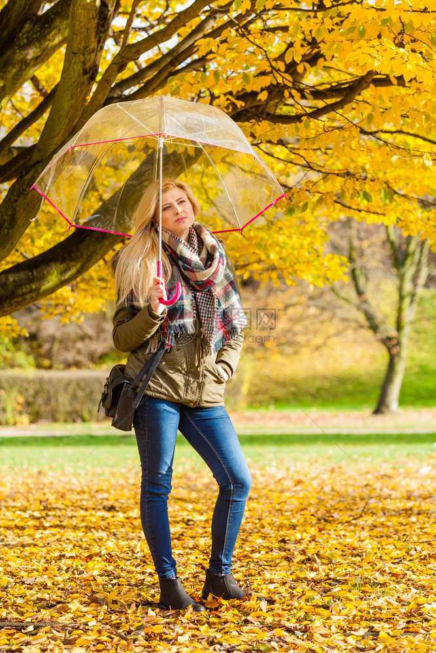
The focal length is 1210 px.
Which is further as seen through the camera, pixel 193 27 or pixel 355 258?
pixel 355 258

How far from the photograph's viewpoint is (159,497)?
529 centimetres

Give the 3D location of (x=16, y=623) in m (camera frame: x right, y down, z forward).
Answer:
(-0.87, 1.29, 5.22)

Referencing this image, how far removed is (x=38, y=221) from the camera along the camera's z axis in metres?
13.2

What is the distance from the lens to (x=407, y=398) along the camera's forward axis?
1674 inches

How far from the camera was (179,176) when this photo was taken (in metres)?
7.25

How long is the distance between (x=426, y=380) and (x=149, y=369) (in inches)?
1562

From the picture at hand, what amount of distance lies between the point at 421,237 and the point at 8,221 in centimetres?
357

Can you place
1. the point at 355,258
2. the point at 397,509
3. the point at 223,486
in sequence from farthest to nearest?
the point at 355,258 > the point at 397,509 > the point at 223,486

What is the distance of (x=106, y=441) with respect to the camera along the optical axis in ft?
81.3

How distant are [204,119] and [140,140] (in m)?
0.91

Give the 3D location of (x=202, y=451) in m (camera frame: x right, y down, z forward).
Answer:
(-0.07, 0.56, 5.44)

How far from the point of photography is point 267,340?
128 ft

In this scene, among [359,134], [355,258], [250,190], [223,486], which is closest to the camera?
[223,486]

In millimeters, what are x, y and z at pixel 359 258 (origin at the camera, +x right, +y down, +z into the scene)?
(4076, -1972, 34875)

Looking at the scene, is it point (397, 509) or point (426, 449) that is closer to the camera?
point (397, 509)

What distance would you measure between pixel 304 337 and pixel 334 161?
3483cm

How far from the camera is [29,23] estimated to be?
347 inches

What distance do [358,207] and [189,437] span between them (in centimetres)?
553

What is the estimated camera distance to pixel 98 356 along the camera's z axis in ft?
126

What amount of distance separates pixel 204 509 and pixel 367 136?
3.61 m

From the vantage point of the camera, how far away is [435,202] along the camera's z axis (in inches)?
512
